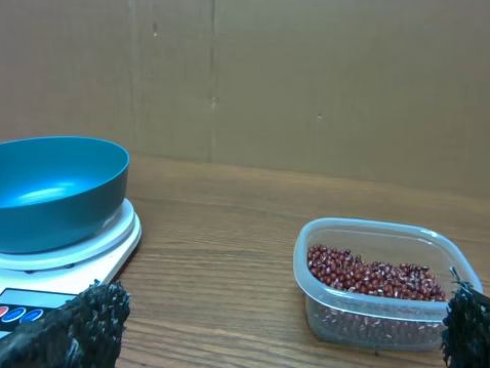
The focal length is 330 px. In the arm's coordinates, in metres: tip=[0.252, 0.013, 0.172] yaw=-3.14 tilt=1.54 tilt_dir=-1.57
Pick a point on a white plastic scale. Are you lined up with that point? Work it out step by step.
White plastic scale: pixel (30, 281)
Going straight down, the gripper lands: below the picture
Gap right in the picture ≈ -0.224 m
Gap up in the picture ≈ 0.156 m
Picture right, in the arm's axes = (cos(yaw), sin(yaw)) = (cos(-3.14), sin(-3.14)) = (-1.000, -0.002)
Picture up, in the arm's axes = (-sin(yaw), cos(yaw)) = (0.002, -1.000)
Move = gap right × picture right + gap up × picture up = -0.224 × (-1.000, -0.002) + 0.156 × (0.002, -1.000) = (0.224, -0.156) m
Target = tip + move = (0.252, 0.013) + (0.224, -0.156) = (0.476, -0.143) m
Distance to move = √(0.224² + (-0.156)²) = 0.273 m
Lined up (within 0.02 m)? 0.273 ≥ 0.02, so no
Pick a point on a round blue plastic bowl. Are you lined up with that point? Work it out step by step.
Round blue plastic bowl: pixel (45, 182)
Going straight down, the gripper lands: below the picture
Gap right in the picture ≈ -0.291 m
Gap up in the picture ≈ 0.288 m
Picture right, in the arm's axes = (cos(yaw), sin(yaw)) = (cos(-3.14), sin(-3.14)) = (-1.000, -0.002)
Picture up, in the arm's axes = (-sin(yaw), cos(yaw)) = (0.002, -1.000)
Move = gap right × picture right + gap up × picture up = -0.291 × (-1.000, -0.002) + 0.288 × (0.002, -1.000) = (0.292, -0.287) m
Target = tip + move = (0.252, 0.013) + (0.292, -0.287) = (0.544, -0.274) m
Distance to move = √(0.292² + (-0.287)²) = 0.409 m
Lined up (within 0.02 m)? 0.409 ≥ 0.02, so no
